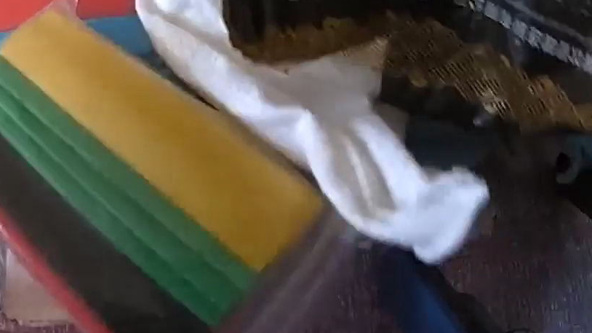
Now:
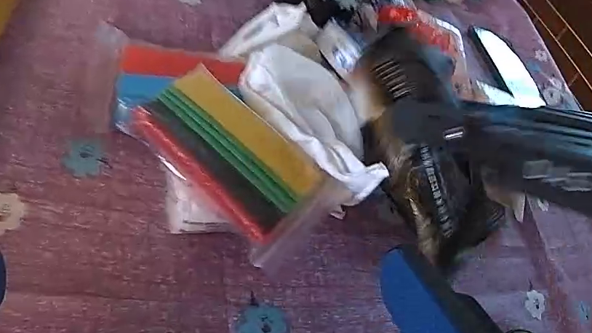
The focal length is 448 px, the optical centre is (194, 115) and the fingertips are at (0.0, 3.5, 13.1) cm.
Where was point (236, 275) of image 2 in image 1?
out of view
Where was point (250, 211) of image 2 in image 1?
[126, 321]
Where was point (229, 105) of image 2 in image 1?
[100, 63]
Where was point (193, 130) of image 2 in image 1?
[9, 143]
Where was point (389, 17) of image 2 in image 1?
out of view
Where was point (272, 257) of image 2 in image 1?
out of view
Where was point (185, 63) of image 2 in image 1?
out of view
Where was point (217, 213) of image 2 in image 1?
[64, 312]
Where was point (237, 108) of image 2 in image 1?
[115, 66]
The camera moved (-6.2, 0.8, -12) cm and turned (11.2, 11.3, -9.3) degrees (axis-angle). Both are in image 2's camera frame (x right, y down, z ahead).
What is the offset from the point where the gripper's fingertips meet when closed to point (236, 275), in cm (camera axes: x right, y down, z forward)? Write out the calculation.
In image 1: out of view, so can't triangulate
Estimated depth ~ 19.3 cm
Right of the camera ~ 1.9 cm
Down from the camera ~ 7.2 cm
Offset = (right, down, depth) - fingertips = (1.9, 7.2, 19.3) - (0.0, 3.5, 13.1) = (1.9, 3.7, 6.2) cm
Would closing now pinch that exact spot? no
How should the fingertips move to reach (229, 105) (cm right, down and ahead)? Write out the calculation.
In image 1: (100, 63)
Lens distortion: small
With the camera's turn undone = (100, 63) rotated by (-11.2, -11.3, 9.3) degrees = (7, 127)
Parallax in x = 7 - 229 = -222 px
Pixels from centre = 7 - 194 = -187 px
Depth = (focal length * move right - pixels from centre * move ahead) / parallax = (448 * (-6.2) - (-187) * (-12)) / (-222) = (-2777.6 - 2244) / (-222) = -5021.6 / (-222) = 22.6 cm
Right of the camera = (x - centre x) * depth / focal length = (229 - 194) * 22.6 / 448 = 1.8 cm
Down from the camera = (y - centre y) * depth / focal length = (105 - 115) * 22.6 / 448 = -0.5 cm
Offset = (right, down, depth) - fingertips = (1.8, -0.5, 22.6) - (0.0, 3.5, 13.1) = (1.8, -4.0, 9.5) cm
Would closing now pinch that exact spot? no
